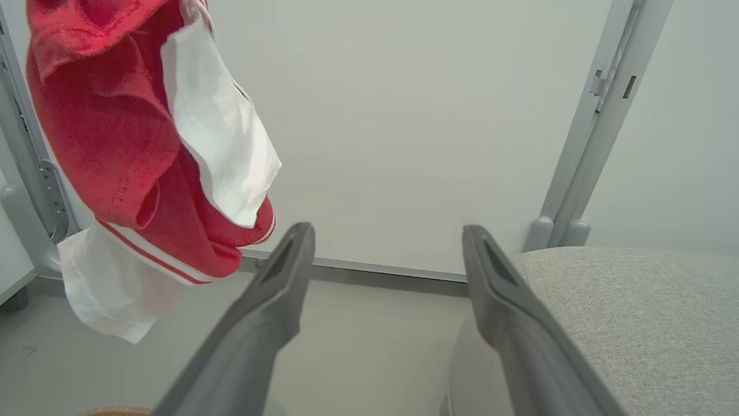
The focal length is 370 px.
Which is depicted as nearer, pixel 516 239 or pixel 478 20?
pixel 478 20

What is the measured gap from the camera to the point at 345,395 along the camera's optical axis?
611 millimetres

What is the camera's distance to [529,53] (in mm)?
562

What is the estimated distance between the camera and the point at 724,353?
10.84 inches

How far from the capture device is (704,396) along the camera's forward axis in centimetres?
24.8

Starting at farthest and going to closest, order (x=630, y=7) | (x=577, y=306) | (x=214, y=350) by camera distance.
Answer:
(x=630, y=7), (x=577, y=306), (x=214, y=350)

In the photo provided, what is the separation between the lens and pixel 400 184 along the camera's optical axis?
0.687 m

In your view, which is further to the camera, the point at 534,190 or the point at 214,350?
the point at 534,190

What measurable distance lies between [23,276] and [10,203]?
0.144m

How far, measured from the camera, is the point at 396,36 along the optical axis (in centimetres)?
56.6

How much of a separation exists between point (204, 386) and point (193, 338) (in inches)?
28.20

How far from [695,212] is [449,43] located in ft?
1.820

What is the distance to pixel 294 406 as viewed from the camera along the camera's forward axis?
0.590 metres

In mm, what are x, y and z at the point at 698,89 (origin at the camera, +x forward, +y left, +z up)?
(560, -521, 188)

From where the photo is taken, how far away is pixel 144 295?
293 mm

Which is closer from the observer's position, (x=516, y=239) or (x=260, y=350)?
(x=260, y=350)

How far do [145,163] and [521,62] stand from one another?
554mm

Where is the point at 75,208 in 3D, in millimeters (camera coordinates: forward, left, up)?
(773, 619, -1)

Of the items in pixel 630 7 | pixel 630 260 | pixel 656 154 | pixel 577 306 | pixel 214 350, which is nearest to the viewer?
pixel 214 350

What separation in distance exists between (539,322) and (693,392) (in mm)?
285

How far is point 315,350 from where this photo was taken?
0.682 m

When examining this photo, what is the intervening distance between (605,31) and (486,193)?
312 millimetres

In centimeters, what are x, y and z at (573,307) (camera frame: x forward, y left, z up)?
(33.9, -18.9, -9.2)
